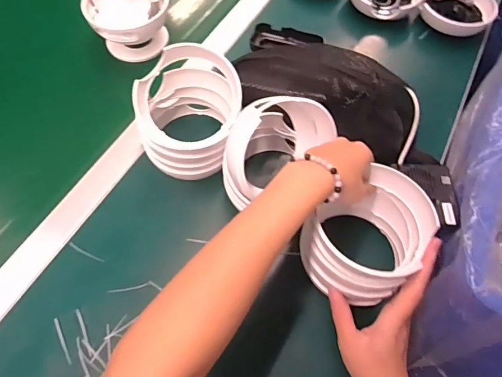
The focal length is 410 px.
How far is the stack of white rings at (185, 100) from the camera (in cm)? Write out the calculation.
Edge pixels: (186, 42), (186, 180)
Real size ≈ 16.2 cm
Size in pixels = 180 − 42 = 138 px
Distance from the camera = focal length × real size / size in pixels = 410 × 16.2 / 138 = 48.1 cm
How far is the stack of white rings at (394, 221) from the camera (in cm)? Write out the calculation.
Edge pixels: (317, 289), (423, 189)
Real size ≈ 15.1 cm
Size in pixels = √((423 − 317)² + (289 − 189)²) = 146 px
Distance from the camera = focal length × real size / size in pixels = 410 × 15.1 / 146 = 42.4 cm
